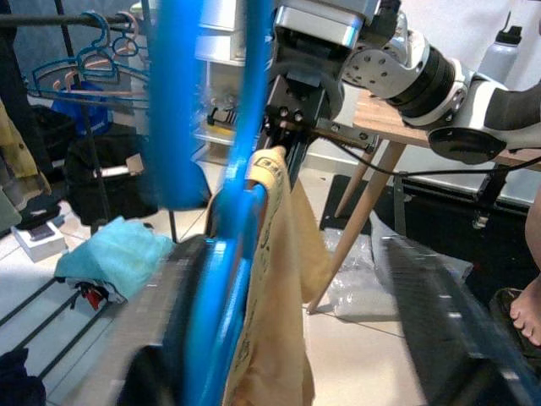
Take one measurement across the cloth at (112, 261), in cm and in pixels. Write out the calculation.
Real size ≈ 18.4 cm
Opposite edges: (105, 285), (125, 221)
Apparent size = sqrt((125 - 105)^2 + (285 - 221)^2) = 67 px
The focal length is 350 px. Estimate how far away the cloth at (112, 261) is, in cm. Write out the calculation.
Depth = focal length * real size / apparent size = 350 * 18.4 / 67 = 96.1 cm
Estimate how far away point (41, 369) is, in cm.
87.7
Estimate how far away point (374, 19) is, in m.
0.23
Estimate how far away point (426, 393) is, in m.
0.08
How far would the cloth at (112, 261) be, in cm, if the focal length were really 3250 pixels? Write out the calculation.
Depth = focal length * real size / apparent size = 3250 * 18.4 / 67 = 892.5 cm
